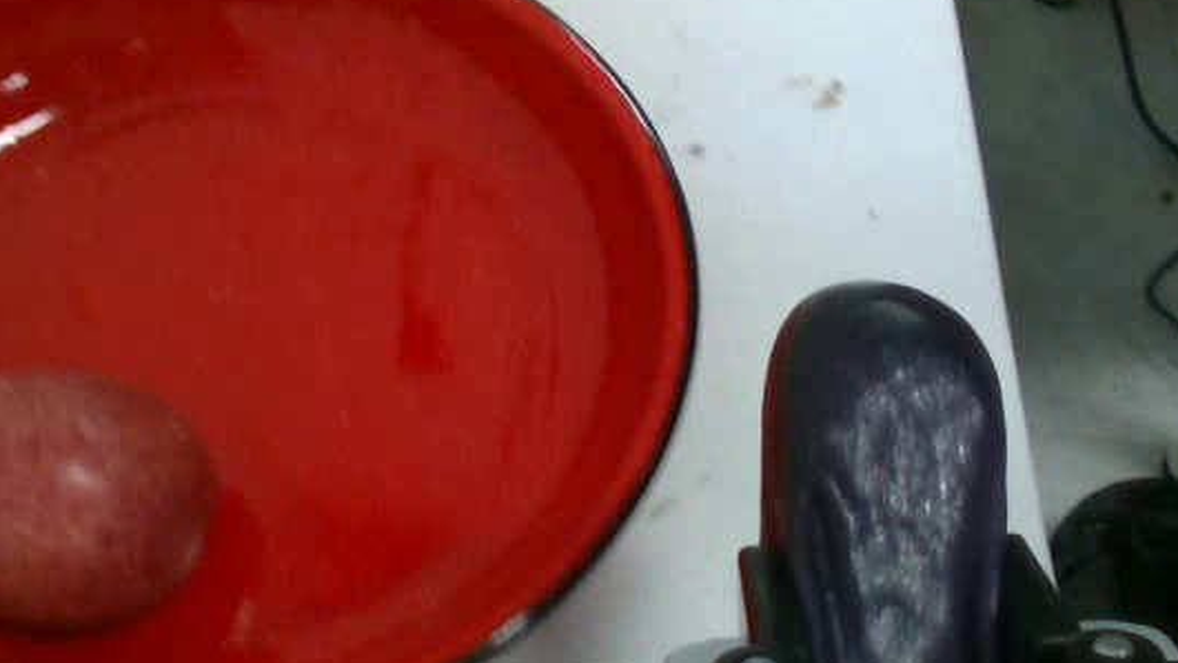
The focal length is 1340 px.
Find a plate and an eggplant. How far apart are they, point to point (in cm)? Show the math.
Plate: pixel (402, 264), depth ≈ 38.4 cm
Eggplant: pixel (906, 575), depth ≈ 17.8 cm
Difference across the image ≈ 13.0 cm
Depth difference = 38.4 - 17.8 = 20.6 cm
Distance = sqrt(difference across the image^2 + depth difference^2) = sqrt(13.0^2 + 20.6^2) = 24.4 cm
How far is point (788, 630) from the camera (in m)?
0.172
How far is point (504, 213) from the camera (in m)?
0.386
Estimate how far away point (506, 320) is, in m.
0.380
